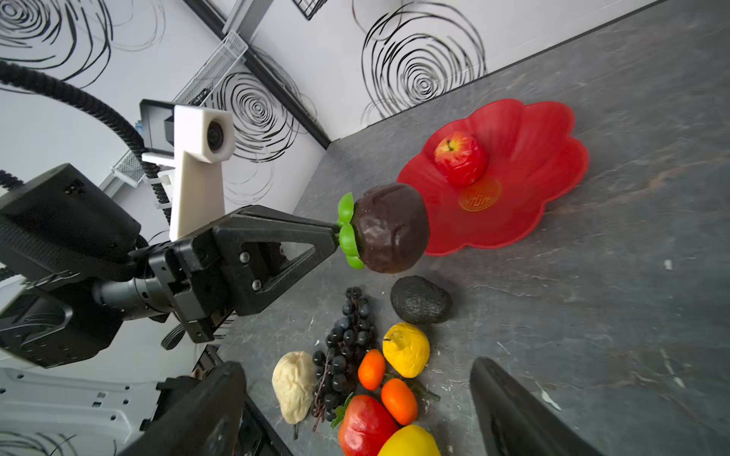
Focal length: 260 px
Question: Estimate the camera's range to the dark mangosteen at (391,229).
Answer: approx. 6.1 inches

Question: Tell me which of the spot at pixel (618,63) and the spot at pixel (520,284) is more distant from the lens.
Answer: the spot at pixel (618,63)

Question: Ranking the spot at pixel (66,398) and the spot at pixel (217,50) by distance from the camera, which comes out farther?
Answer: the spot at pixel (217,50)

Question: Give me the depth of the spot at pixel (639,322).
Answer: approx. 8.4 inches

Question: When you look at this picture and think about how far things are from the camera, which would you say is nearer, the spot at pixel (584,128) or the spot at pixel (97,91)?
Answer: the spot at pixel (584,128)

Question: Estimate the camera's range to the avocado at (420,300).
Answer: approx. 11.9 inches

Question: So how far is the dark mangosteen at (391,229) from the avocado at (420,300)?
Answer: approx. 6.9 inches

